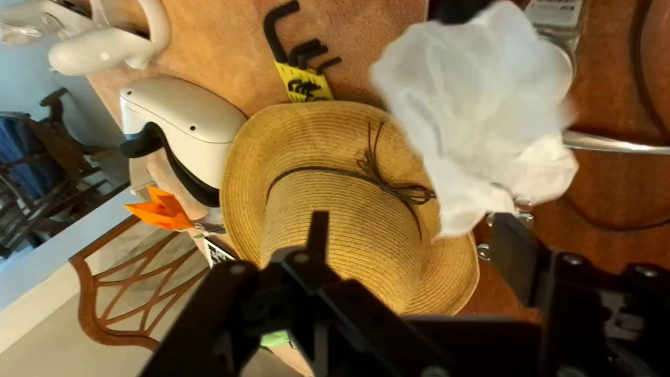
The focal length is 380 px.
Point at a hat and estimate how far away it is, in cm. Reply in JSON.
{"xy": [339, 220], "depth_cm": 34.7}
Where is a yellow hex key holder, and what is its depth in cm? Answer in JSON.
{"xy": [303, 81], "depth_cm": 39.3}
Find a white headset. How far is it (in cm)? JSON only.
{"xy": [182, 115], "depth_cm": 42.5}
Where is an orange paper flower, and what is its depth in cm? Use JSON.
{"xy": [159, 209], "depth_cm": 46.3}
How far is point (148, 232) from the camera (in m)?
1.22
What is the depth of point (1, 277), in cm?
137.5
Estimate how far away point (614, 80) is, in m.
0.28
